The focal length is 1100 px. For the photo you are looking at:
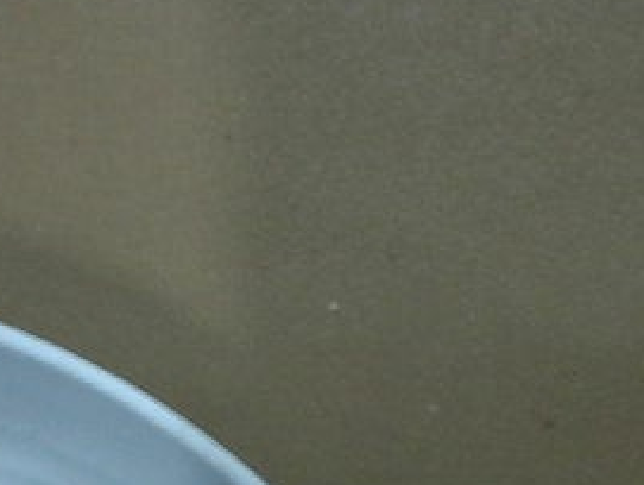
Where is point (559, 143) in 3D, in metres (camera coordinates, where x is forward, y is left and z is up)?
(0.173, -0.037, 0.015)

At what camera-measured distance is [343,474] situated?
17.0 centimetres

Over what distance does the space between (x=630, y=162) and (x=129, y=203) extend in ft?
0.263

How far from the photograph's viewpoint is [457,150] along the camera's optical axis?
0.575 ft

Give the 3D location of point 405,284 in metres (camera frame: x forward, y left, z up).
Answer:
(0.173, -0.013, -0.007)

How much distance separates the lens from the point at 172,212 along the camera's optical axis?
0.593ft

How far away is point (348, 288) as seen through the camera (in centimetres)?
17.4

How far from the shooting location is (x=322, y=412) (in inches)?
6.76

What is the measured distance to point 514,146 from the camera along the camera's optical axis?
174 mm

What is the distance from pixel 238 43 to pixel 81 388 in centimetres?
6.4

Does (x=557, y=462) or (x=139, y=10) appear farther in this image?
(x=139, y=10)

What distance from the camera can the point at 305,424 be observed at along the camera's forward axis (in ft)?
0.564

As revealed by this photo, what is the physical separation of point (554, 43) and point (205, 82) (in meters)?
0.056

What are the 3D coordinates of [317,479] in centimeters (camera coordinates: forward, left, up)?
(17.0, 0.1, -3.7)

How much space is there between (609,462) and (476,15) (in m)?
0.073

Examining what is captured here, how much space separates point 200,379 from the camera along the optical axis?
17.6cm

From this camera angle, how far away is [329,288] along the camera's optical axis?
0.175 metres

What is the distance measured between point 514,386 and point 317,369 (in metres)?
0.031

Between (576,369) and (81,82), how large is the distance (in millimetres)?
93
